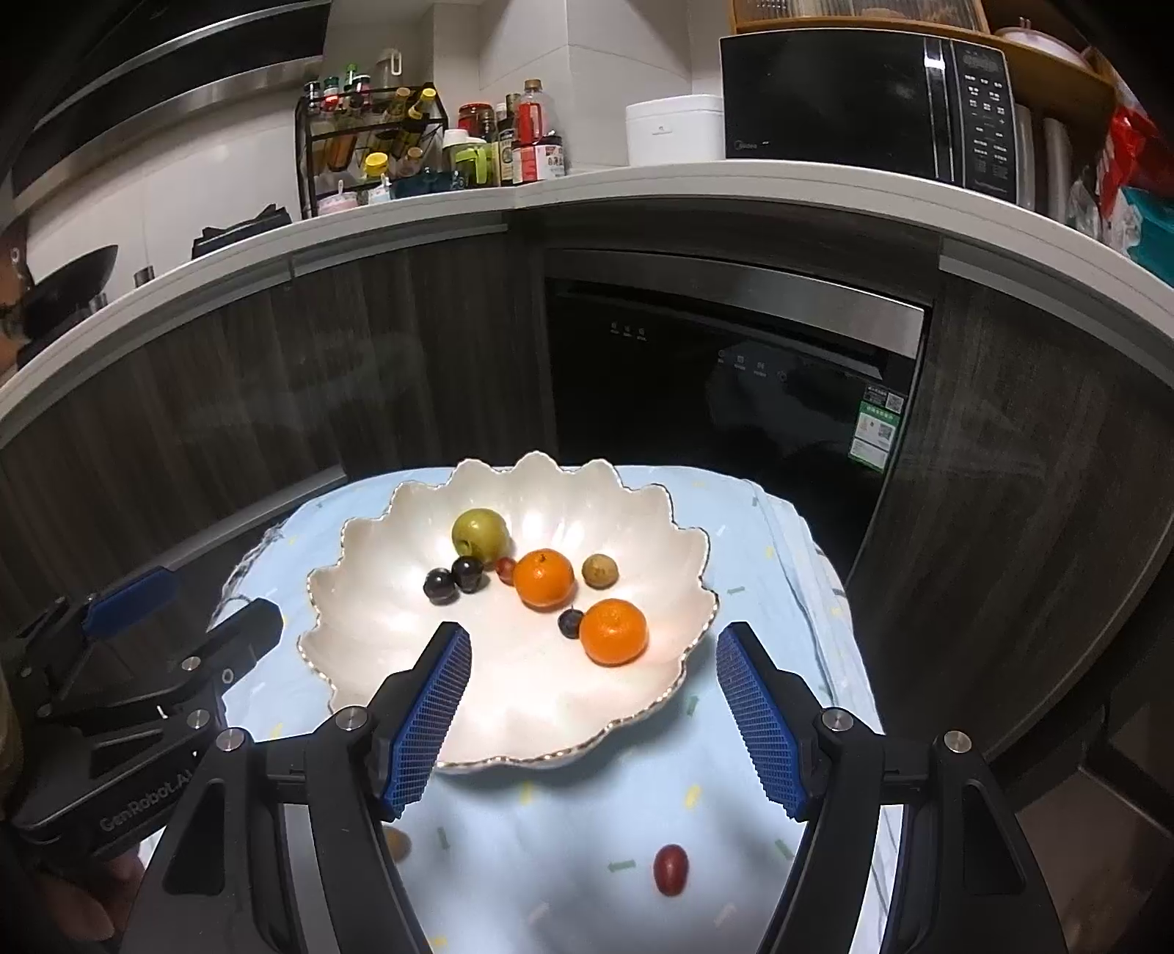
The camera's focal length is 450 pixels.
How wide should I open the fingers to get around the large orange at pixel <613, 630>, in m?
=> approximately 0.044m
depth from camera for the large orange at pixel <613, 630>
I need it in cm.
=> approximately 27.8cm
